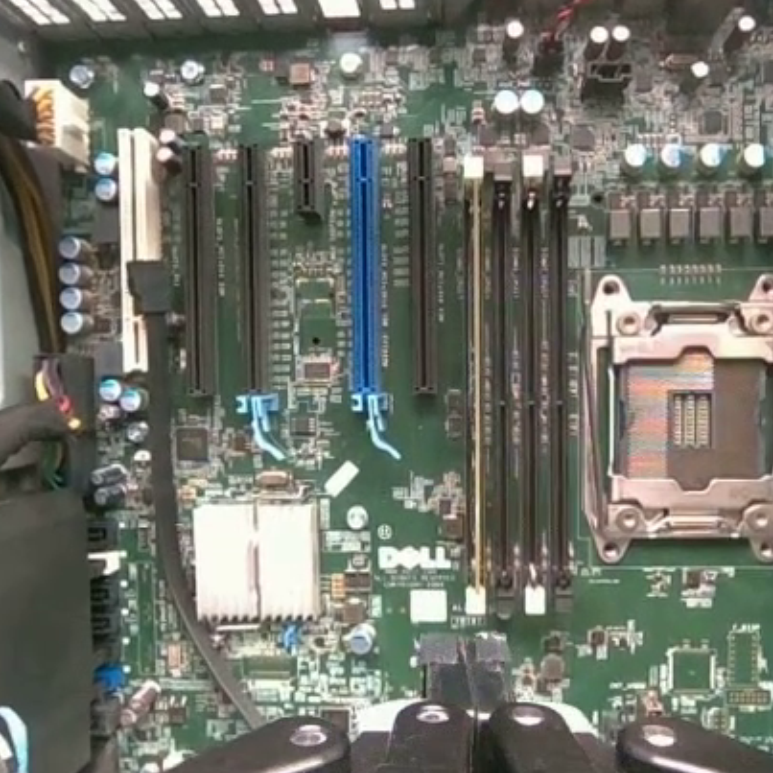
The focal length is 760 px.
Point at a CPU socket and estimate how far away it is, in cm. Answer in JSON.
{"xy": [689, 382], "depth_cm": 26.9}
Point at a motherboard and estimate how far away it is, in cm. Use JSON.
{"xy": [539, 380], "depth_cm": 27.3}
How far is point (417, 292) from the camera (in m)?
0.269
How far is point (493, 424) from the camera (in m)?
0.275
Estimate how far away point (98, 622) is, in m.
0.282
